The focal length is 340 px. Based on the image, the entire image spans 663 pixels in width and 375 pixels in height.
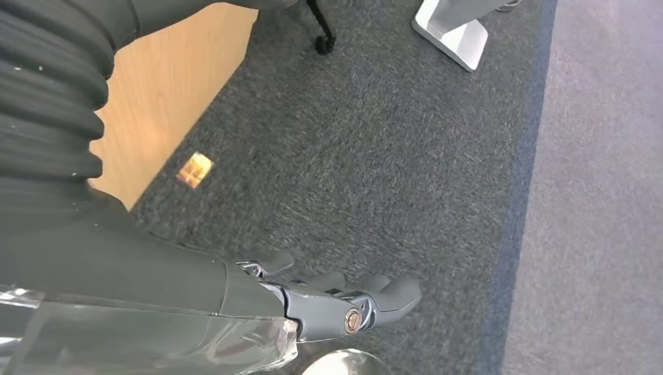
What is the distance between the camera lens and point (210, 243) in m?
0.841

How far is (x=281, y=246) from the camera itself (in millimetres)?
905

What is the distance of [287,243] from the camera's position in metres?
0.913
